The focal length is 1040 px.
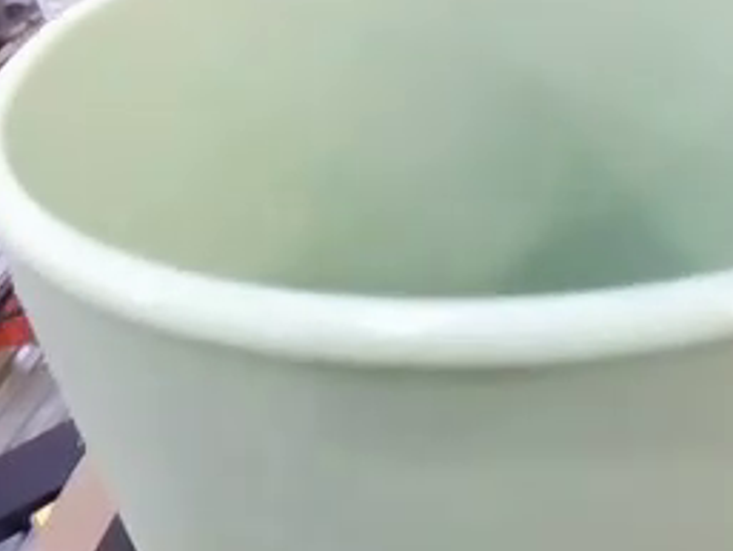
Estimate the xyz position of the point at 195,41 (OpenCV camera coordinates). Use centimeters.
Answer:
(-1.8, -2.4, 10.5)

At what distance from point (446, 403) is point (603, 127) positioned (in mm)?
71

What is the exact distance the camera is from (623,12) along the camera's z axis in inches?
4.31

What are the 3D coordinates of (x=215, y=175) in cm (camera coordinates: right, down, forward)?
(-1.6, -1.1, 11.0)

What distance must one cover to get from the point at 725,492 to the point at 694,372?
0.43 inches

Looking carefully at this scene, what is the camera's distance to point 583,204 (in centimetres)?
12.1

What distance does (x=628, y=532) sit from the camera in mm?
60

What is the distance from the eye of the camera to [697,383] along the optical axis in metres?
0.05

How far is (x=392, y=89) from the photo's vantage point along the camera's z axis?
119 millimetres

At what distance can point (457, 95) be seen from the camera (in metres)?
0.12

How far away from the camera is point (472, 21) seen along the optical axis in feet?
0.38

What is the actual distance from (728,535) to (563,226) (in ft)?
0.21

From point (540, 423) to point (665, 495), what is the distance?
0.40 inches

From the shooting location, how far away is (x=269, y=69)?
112 mm

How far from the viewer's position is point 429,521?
60 mm

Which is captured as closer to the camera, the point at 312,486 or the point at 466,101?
the point at 312,486

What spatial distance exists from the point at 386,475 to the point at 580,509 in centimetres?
1.2

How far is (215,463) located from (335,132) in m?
0.06

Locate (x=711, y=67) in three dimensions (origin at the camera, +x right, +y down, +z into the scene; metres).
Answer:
(0.037, -0.023, 0.105)
